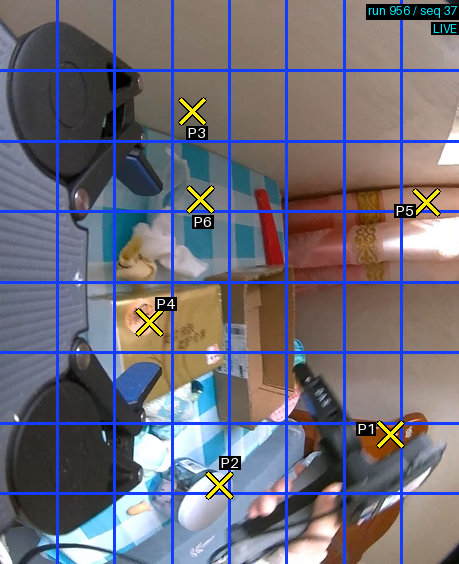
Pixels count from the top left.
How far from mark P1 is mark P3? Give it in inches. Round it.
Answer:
51
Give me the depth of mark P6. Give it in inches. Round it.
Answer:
13
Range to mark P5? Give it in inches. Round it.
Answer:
18
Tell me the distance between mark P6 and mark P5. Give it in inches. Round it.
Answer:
20
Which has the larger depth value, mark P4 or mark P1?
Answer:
mark P1
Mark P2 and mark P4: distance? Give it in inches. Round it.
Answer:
10
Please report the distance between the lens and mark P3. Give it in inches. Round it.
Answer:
10
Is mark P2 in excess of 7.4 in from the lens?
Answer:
Yes.
